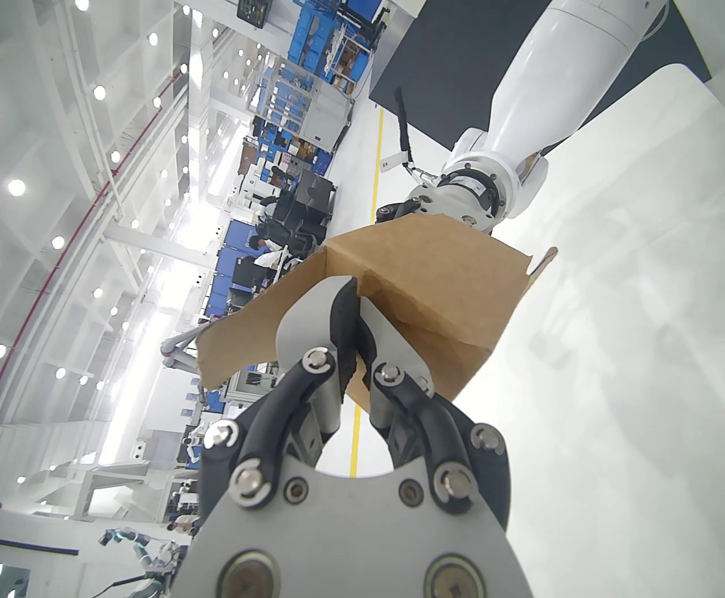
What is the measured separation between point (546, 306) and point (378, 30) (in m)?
7.14

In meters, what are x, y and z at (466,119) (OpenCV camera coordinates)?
(0.405, -0.659, 0.947)

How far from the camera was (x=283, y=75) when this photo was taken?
5.06m

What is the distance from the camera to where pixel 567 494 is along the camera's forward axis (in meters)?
0.33

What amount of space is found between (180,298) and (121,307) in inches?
61.15

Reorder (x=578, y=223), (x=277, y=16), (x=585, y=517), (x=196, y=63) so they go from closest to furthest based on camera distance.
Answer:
(x=585, y=517) → (x=578, y=223) → (x=277, y=16) → (x=196, y=63)

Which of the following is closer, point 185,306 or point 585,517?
point 585,517

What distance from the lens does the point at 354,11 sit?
5.01 meters

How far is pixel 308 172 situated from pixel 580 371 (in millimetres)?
5106

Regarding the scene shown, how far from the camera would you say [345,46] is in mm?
5411

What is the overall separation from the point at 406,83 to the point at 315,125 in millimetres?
5505

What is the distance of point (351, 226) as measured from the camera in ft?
11.33

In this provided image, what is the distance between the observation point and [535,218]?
485mm

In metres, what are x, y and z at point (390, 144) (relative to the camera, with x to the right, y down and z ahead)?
(0.414, -1.782, 3.014)

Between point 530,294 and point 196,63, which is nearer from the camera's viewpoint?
point 530,294

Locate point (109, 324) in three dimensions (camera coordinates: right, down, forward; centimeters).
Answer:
(-685.9, 62.4, 726.7)

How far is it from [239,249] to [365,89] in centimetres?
484.5

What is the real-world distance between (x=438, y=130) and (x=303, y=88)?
5.72 metres

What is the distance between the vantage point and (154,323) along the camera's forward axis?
7.75 metres

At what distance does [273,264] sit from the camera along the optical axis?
3252 mm

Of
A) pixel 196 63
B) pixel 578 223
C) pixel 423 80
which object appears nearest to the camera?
pixel 578 223

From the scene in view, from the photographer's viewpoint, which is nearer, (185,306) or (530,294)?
(530,294)

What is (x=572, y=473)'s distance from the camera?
1.104ft
